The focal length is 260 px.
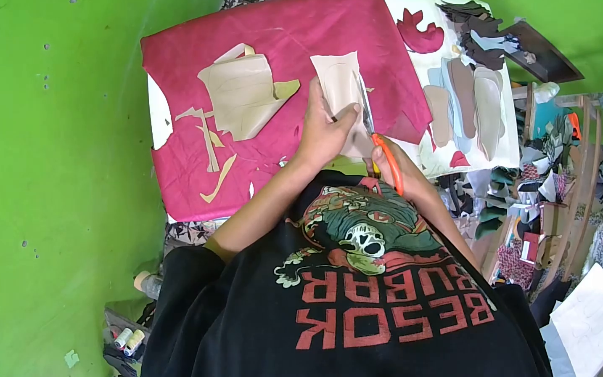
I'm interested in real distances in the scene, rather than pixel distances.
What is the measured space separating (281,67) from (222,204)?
0.41 metres

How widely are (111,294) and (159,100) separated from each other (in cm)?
94.4

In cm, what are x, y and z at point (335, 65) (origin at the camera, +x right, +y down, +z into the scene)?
(5.0, -18.8, 36.3)

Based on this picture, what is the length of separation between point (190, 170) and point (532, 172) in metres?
1.26

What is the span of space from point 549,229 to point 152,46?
64.78 inches

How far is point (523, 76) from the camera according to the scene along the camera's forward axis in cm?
113.7

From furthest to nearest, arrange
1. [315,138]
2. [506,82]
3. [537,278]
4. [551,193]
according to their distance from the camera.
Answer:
[537,278] → [551,193] → [506,82] → [315,138]

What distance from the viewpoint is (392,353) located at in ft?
0.50

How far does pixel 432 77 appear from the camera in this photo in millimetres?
642

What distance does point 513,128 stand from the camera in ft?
2.11

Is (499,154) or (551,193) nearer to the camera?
(499,154)

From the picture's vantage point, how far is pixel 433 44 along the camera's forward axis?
1.999 ft

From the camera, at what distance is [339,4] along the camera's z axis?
614 millimetres

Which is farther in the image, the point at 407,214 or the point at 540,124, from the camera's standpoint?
the point at 540,124

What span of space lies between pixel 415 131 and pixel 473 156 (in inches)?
9.20

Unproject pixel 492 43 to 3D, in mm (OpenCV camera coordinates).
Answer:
(601, -457, 552)

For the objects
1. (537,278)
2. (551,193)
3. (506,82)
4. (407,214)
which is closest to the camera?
(407,214)

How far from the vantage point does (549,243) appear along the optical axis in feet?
2.47

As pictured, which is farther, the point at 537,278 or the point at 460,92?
the point at 537,278

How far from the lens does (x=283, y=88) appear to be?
647 millimetres

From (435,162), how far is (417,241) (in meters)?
0.51

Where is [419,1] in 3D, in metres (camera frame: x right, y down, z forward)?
(0.368, -0.592, 0.599)

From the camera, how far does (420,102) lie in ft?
2.00
